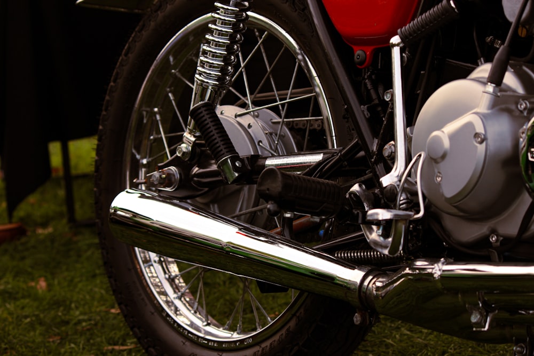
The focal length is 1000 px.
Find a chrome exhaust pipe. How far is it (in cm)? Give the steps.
Location: (229, 245)
Edge pixels: (111, 208), (359, 283)
Size in pixels = √((359 - 111)² + (283 - 208)²) = 259 px
Actual size ≈ 33.0 cm
Depth = focal length × actual size / size in pixels = 1000 × 33.0 / 259 = 127.4 cm
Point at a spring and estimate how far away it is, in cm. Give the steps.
Location: (367, 256)
Edge pixels: (334, 254), (402, 258)
Size in pixels = √((402 - 334)² + (258 - 254)²) = 68 px
Actual size ≈ 8.3 cm
Depth = focal length × actual size / size in pixels = 1000 × 8.3 / 68 = 122.1 cm
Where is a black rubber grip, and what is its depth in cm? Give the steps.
Location: (300, 192)
Edge pixels: (257, 183), (343, 203)
Size in pixels = √((343 - 257)² + (203 - 183)²) = 88 px
Actual size ≈ 10.3 cm
Depth = focal length × actual size / size in pixels = 1000 × 10.3 / 88 = 117.0 cm
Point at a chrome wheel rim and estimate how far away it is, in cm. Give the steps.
Location: (164, 141)
Edge pixels: (207, 346), (250, 13)
Size in pixels = √((250 - 207)² + (346 - 13)²) = 336 px
Actual size ≈ 52.5 cm
Depth = focal length × actual size / size in pixels = 1000 × 52.5 / 336 = 156.2 cm
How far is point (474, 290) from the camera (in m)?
1.060
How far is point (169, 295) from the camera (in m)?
1.570
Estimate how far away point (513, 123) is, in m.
1.075
